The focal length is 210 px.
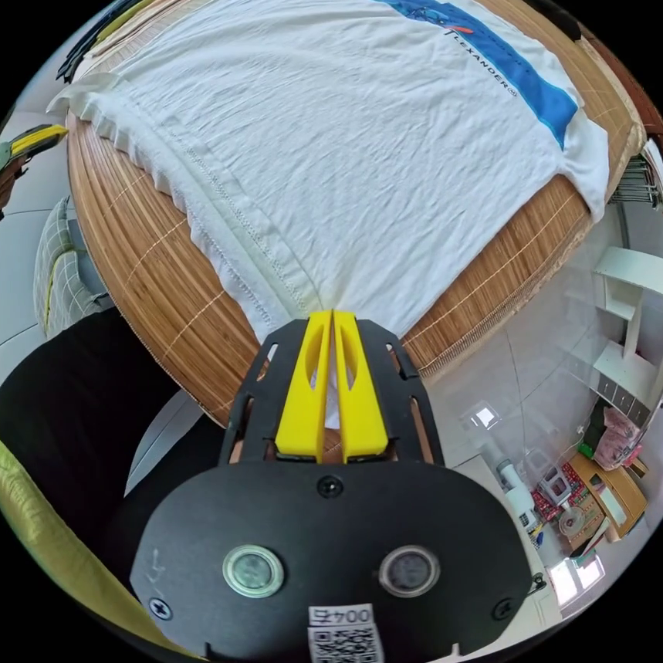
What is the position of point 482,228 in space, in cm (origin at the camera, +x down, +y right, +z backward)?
(-9.1, 13.5, -14.9)

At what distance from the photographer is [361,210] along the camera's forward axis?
14.7 centimetres

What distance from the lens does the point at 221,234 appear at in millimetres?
139

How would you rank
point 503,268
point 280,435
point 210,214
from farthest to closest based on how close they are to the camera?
1. point 503,268
2. point 210,214
3. point 280,435

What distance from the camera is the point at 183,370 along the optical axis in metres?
0.165

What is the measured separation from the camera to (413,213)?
14.9 cm

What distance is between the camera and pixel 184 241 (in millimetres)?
135

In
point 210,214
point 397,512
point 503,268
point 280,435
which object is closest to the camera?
point 397,512

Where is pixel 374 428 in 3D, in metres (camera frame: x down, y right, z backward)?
(0.031, 0.014, -0.065)

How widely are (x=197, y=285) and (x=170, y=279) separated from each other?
2.7 cm

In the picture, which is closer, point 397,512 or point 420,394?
point 397,512

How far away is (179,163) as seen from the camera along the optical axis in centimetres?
11.5

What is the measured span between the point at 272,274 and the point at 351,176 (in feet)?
0.323

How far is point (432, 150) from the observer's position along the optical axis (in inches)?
5.18

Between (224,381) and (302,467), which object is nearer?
(302,467)

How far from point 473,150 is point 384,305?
0.579 feet

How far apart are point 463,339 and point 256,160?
247 mm

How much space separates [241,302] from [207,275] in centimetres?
3.4

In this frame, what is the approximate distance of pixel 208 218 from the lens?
133 mm

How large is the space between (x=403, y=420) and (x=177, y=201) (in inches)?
7.97

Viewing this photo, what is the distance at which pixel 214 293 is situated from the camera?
0.149 metres

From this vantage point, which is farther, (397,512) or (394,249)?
(394,249)

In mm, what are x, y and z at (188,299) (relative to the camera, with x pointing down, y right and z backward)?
(-25, -113, -147)
